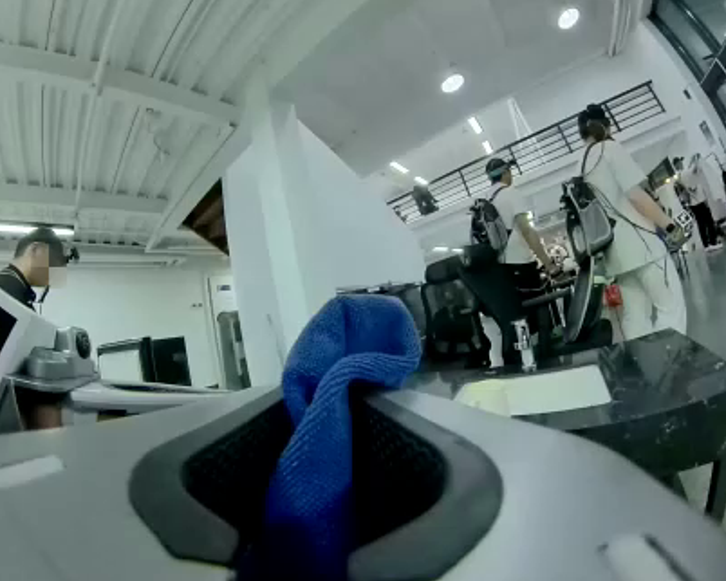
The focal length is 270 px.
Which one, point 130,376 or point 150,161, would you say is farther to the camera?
point 150,161

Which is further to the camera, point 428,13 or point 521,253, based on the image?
point 428,13

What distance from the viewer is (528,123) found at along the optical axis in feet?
16.895

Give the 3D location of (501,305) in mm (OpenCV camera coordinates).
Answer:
(779, 99, 1493)

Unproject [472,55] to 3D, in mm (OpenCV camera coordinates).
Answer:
(2419, -4684, 4227)

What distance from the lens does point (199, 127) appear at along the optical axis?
172.1 centimetres

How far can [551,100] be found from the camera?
15.396 ft

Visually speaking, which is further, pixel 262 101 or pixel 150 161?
pixel 150 161

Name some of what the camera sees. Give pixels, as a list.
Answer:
- cloth (344, 338)
- bench (652, 381)

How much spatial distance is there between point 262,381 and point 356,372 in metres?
2.171

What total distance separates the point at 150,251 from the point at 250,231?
99.99 inches

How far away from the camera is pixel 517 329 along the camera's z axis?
89.0cm

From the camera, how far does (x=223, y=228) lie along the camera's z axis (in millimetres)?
2980

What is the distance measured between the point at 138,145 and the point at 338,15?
6.267 feet

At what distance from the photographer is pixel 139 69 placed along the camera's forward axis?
3.295 ft

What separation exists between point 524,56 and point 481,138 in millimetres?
2318

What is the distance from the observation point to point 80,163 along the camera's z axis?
4.152 ft

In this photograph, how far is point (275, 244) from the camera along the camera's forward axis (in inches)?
53.23
